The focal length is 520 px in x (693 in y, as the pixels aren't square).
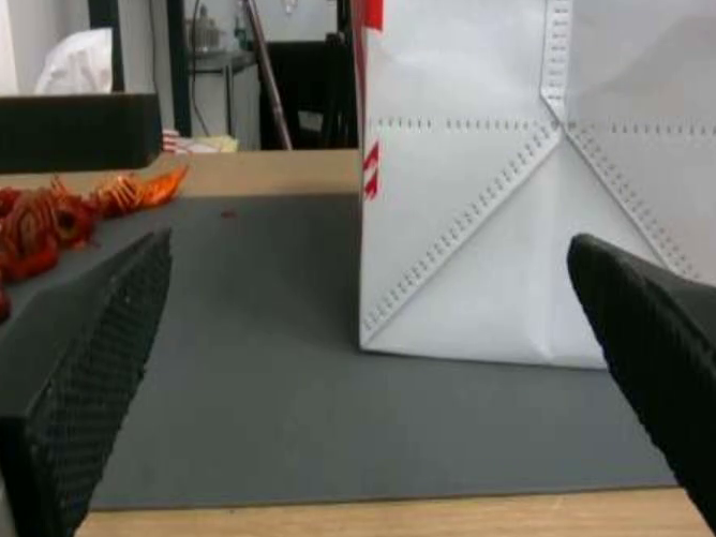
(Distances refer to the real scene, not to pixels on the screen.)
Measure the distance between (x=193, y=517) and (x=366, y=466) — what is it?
0.070 m

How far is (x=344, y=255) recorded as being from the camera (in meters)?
0.421

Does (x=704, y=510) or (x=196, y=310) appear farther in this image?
(x=196, y=310)

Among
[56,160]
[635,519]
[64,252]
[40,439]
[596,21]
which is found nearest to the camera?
[40,439]

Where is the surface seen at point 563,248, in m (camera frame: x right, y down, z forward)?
(0.104, -0.008, 0.270)

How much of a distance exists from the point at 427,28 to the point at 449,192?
0.203ft

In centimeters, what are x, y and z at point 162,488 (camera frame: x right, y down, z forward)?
(-7.9, 6.6, 20.6)

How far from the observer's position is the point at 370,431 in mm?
237

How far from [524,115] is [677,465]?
0.593ft

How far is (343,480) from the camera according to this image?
0.694 ft

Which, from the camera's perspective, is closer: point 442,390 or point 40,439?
point 40,439

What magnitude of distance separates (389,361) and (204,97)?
1.686 m

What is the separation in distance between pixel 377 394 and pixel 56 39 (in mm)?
878

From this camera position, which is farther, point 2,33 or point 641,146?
point 2,33

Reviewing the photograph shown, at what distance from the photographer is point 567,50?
247 millimetres

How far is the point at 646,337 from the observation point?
0.333ft

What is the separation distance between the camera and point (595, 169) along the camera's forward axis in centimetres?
25.9

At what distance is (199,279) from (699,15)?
0.319 meters

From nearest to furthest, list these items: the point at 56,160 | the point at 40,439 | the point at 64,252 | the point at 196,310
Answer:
the point at 40,439 < the point at 196,310 < the point at 64,252 < the point at 56,160

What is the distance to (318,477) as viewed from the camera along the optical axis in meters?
0.213

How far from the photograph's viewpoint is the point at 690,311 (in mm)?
94

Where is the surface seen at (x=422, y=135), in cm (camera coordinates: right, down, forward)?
(3.2, -4.9, 25.7)

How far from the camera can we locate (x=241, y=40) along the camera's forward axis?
8.766 feet
